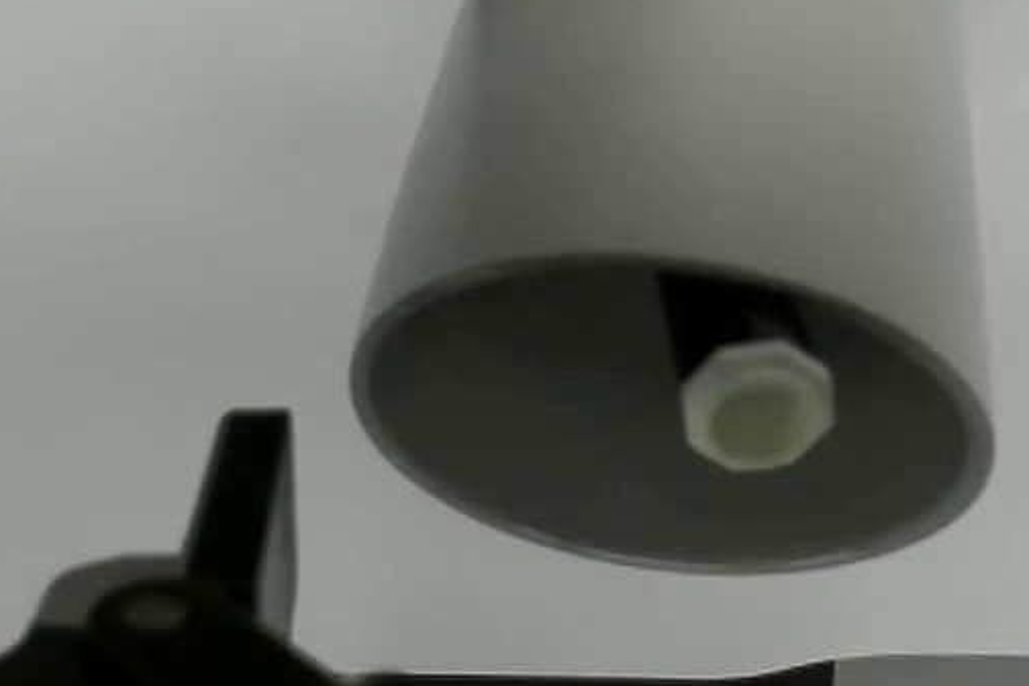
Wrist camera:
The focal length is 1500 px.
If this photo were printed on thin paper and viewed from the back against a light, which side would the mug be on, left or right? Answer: left
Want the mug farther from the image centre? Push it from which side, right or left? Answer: left
